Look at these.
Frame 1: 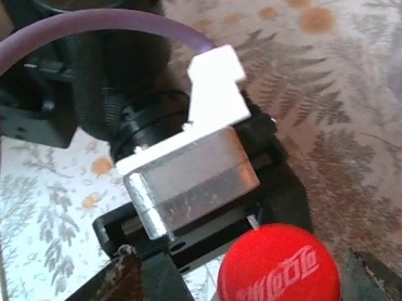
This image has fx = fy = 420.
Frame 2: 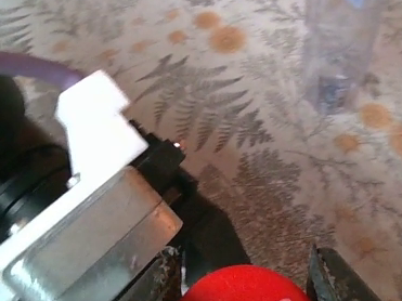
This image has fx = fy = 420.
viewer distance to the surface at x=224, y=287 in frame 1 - 9.6 centimetres
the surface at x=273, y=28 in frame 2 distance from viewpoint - 45.0 centimetres
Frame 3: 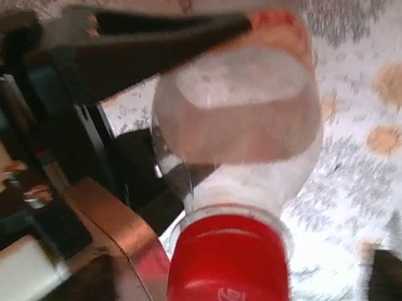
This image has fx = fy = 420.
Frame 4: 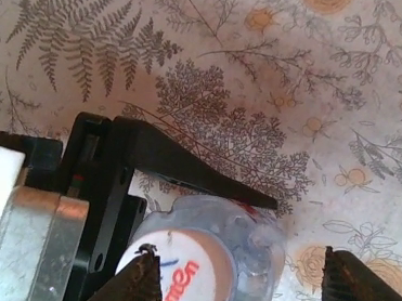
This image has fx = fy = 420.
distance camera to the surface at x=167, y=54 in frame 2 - 45.6 centimetres
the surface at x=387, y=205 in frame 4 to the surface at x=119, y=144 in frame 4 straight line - 18.9 centimetres
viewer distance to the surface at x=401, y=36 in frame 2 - 41.7 centimetres
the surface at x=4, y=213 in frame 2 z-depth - 18.7 centimetres
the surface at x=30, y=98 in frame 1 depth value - 25.3 centimetres
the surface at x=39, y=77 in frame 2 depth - 13.2 centimetres
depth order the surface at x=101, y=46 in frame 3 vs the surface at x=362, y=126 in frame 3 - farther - the surface at x=362, y=126 in frame 3
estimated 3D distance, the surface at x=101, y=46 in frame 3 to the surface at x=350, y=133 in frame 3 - 20.7 centimetres
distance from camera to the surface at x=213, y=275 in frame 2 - 8.2 centimetres
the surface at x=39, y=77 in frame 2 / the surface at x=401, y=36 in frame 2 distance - 39.5 centimetres
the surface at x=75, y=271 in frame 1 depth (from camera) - 38.0 centimetres
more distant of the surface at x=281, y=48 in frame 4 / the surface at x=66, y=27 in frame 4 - the surface at x=66, y=27 in frame 4
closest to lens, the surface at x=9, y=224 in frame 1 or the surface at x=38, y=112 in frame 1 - the surface at x=38, y=112 in frame 1
